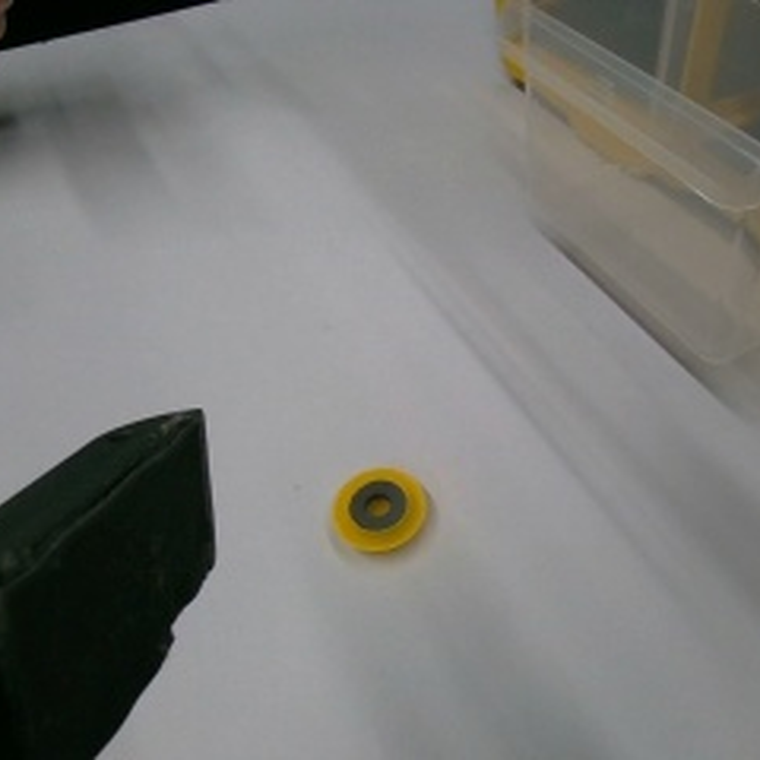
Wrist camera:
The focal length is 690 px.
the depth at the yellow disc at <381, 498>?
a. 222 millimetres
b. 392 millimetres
a
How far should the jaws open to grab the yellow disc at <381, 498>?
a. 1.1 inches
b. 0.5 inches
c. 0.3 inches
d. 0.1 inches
a
